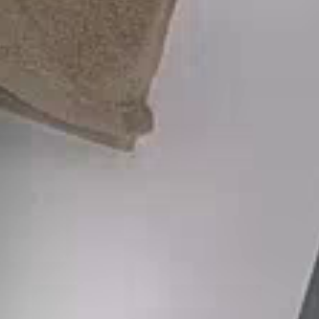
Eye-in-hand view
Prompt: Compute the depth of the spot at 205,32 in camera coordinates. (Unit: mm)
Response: 320 millimetres

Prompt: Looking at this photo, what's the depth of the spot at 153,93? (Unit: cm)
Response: 30.6 centimetres

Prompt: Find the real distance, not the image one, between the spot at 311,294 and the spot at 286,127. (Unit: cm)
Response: 138.4 centimetres

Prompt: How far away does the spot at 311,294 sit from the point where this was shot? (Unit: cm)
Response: 164.5 centimetres

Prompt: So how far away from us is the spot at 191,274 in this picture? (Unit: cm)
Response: 33.1 centimetres

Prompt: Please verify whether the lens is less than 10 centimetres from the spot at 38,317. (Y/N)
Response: N

